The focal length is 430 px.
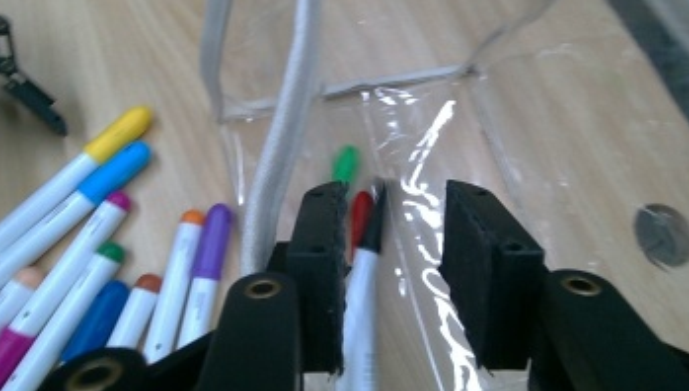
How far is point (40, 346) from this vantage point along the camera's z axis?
9.17 inches

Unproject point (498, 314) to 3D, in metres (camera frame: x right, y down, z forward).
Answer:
(0.027, 0.021, 0.075)

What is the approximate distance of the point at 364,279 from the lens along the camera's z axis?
0.263m

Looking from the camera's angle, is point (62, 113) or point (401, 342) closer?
point (401, 342)

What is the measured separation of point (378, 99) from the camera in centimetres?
32.0

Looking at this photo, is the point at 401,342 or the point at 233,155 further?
the point at 233,155

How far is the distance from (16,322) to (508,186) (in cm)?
31.3

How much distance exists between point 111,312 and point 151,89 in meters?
0.152

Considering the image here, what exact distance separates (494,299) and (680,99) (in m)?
0.397

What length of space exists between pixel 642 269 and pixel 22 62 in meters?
0.460

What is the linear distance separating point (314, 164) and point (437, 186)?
8.8cm

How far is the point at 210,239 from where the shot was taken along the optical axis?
0.259 metres

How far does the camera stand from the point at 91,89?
298 millimetres

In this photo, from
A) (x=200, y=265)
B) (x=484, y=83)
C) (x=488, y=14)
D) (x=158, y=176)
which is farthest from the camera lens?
(x=488, y=14)

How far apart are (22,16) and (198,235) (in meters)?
0.213

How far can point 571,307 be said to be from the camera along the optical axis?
0.063 metres

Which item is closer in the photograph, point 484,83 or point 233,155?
point 233,155

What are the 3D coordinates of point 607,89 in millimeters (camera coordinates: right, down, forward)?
(220, -89, 349)

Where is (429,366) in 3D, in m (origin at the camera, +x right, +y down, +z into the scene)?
(0.053, 0.105, 0.265)

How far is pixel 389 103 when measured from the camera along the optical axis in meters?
0.320

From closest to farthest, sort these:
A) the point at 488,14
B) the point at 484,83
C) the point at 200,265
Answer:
the point at 200,265, the point at 484,83, the point at 488,14

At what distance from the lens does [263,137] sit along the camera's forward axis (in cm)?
30.0

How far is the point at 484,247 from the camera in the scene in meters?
0.077
